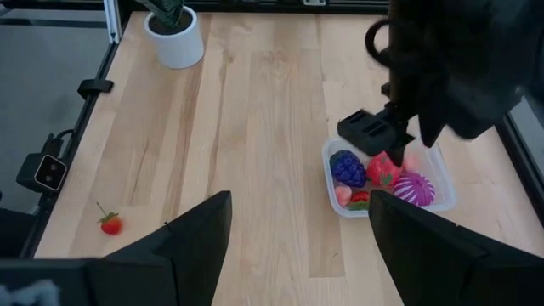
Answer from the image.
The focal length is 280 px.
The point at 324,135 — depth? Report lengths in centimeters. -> 47.3
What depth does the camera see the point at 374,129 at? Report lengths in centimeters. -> 26.9
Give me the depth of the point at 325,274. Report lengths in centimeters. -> 36.7
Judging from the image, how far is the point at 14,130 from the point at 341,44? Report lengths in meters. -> 1.709
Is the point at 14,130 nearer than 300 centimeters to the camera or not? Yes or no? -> yes
